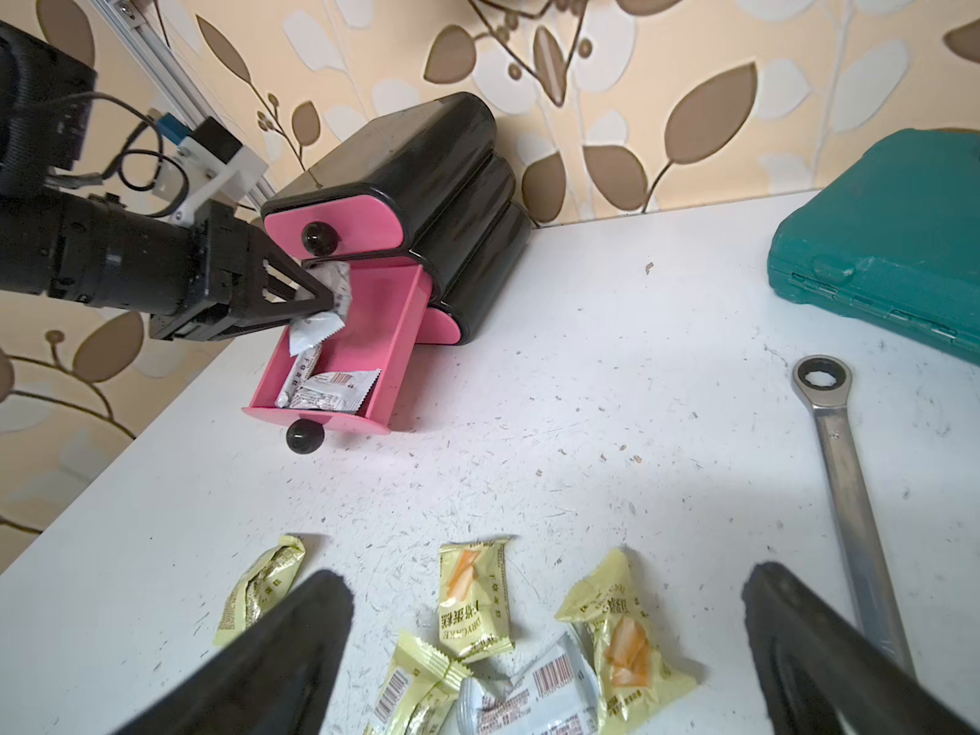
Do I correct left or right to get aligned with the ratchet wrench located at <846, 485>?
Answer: Right.
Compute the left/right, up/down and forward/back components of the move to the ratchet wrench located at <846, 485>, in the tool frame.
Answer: 7.3 inches to the right, 3.5 inches down, 5.2 inches forward.
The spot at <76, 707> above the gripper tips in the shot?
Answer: No.
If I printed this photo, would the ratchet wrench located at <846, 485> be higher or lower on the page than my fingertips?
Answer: Higher.
